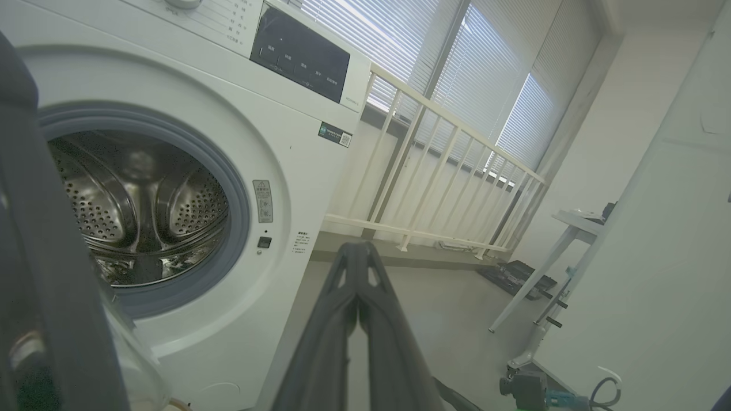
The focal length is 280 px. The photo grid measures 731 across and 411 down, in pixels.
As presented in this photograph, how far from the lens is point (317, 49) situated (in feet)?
1.401

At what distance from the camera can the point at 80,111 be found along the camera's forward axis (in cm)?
30.8

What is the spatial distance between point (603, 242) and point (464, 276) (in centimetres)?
100.4

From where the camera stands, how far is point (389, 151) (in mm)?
1652

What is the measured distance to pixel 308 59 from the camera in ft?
1.391

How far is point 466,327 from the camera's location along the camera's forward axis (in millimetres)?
1461

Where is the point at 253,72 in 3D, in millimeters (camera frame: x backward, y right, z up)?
(-387, -153, 183)

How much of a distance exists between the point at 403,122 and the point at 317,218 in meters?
1.205

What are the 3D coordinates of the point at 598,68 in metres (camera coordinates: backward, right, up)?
(-2.469, 2.082, 1.230)

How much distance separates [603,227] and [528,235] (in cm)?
161.1

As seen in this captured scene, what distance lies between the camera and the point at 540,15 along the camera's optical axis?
1.878m

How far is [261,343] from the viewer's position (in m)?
0.578

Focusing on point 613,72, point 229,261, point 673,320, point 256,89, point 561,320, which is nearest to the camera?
point 256,89

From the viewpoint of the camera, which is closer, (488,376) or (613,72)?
(488,376)

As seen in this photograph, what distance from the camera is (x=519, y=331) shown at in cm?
166.0

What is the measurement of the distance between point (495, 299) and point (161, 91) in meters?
2.119

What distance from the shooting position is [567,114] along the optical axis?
254.5cm

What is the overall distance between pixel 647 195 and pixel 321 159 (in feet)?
4.791

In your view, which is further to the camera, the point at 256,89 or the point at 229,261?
the point at 229,261

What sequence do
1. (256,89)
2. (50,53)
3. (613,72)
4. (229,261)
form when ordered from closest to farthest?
(50,53) < (256,89) < (229,261) < (613,72)

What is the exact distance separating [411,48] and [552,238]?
2.203m

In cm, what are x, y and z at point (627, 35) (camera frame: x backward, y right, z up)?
(-244.9, 237.4, 153.8)

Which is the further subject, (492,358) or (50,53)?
(492,358)
